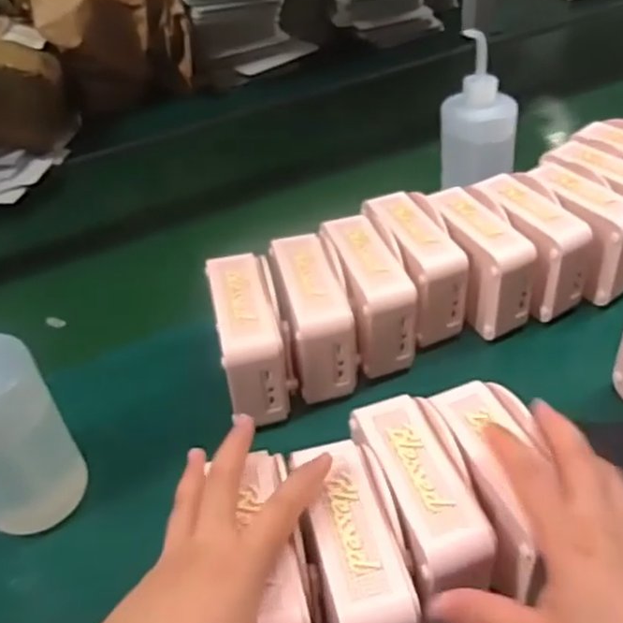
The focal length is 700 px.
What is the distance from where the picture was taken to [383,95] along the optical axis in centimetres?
117.3

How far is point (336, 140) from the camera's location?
118.0 centimetres

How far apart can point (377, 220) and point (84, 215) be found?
1.710 ft

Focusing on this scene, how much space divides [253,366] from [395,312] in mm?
121

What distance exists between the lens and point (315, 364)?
22.37 inches

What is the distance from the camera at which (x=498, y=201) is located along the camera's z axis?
625 mm

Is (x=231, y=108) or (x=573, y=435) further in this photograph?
(x=231, y=108)

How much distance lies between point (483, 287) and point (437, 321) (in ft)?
0.17

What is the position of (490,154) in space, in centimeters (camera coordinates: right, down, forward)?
(18.1, -15.9, 68.8)

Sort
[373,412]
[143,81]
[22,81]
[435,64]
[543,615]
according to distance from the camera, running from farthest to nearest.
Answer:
[435,64] → [143,81] → [22,81] → [373,412] → [543,615]

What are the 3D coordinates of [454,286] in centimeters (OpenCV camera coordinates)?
(12.4, -2.2, 59.7)

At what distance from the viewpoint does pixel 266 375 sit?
552mm

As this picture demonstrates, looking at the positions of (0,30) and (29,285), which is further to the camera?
(0,30)

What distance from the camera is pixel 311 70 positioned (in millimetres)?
1141

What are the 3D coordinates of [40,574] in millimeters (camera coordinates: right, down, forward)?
(-194, 189, 534)

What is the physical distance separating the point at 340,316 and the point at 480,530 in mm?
199

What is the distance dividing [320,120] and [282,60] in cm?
12.0

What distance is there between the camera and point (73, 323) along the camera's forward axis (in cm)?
82.0

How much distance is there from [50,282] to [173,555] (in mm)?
495

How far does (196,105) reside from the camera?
1061mm

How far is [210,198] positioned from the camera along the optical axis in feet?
3.66

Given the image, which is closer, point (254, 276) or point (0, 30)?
point (254, 276)

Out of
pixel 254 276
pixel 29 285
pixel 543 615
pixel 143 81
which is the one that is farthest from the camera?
pixel 143 81
